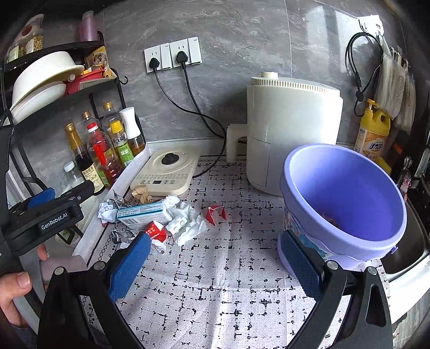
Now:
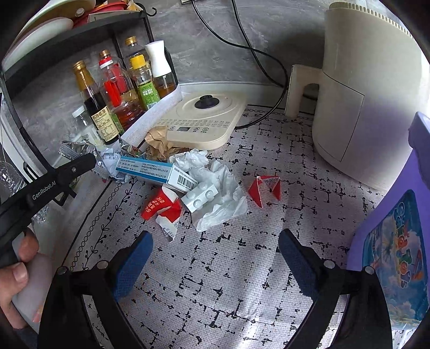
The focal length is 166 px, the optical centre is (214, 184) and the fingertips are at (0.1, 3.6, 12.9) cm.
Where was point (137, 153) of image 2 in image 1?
[128, 203]
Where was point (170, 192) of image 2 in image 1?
[158, 223]
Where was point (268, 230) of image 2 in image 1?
[221, 237]
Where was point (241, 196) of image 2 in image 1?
[201, 220]
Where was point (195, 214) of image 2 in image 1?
[175, 236]
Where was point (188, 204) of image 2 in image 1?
[170, 229]
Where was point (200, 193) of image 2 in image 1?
[176, 222]
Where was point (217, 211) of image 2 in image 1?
[188, 231]
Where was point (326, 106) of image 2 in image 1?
[250, 154]
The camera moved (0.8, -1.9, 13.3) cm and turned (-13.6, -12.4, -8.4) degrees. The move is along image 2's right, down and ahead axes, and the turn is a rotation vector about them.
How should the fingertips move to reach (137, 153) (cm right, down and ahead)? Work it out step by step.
Match in image 1: (128, 203)
Lens distortion: too large to triangulate
Depth by eye ≈ 24.1 cm
Right of the camera ≈ -12.4 cm
Down from the camera ≈ -4.9 cm
From the fingertips = (right, down, depth) − fingertips = (-12.4, -4.9, 24.1) − (0.1, 3.6, 12.9) = (-12.5, -8.5, 11.2) cm
Between the fingers? no
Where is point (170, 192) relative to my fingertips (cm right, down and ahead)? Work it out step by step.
Match in image 1: (158, 223)
Lens distortion: too large to triangulate
Depth by eye ≈ 19.8 cm
Right of the camera ≈ -5.4 cm
Down from the camera ≈ 1.0 cm
From the fingertips = (right, down, depth) − fingertips = (-5.4, 1.0, 19.8) − (0.1, 3.6, 12.9) = (-5.5, -2.6, 6.9) cm
Between the fingers? no
